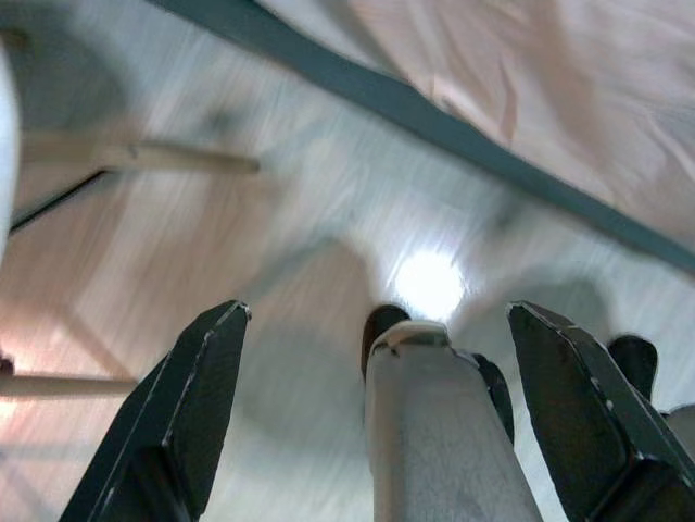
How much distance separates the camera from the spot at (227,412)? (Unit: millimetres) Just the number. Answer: 93
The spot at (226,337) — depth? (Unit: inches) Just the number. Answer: 3.7
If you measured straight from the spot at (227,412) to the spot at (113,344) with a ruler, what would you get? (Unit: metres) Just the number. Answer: 0.657
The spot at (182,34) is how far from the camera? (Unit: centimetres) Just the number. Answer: 64.2
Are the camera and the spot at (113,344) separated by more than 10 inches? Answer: Yep.
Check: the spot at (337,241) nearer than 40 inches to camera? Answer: Yep.
